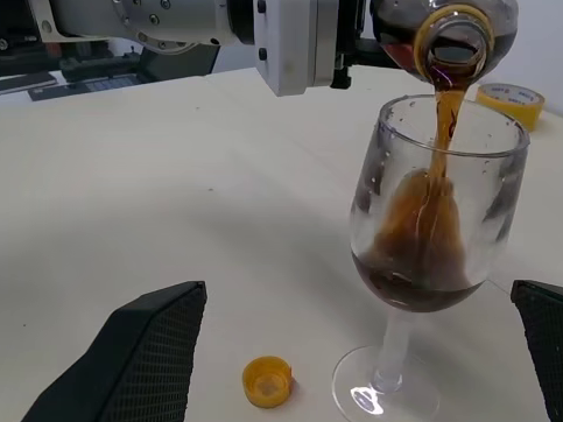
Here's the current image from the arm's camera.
How far should the jaws open to grab the yellow cap at (267, 374)? (Unit: millimetres)
Answer:
around 30 millimeters
Depth to the yellow tape roll at (521, 103), please. (Unit: millimetres)
Answer:
around 585 millimeters
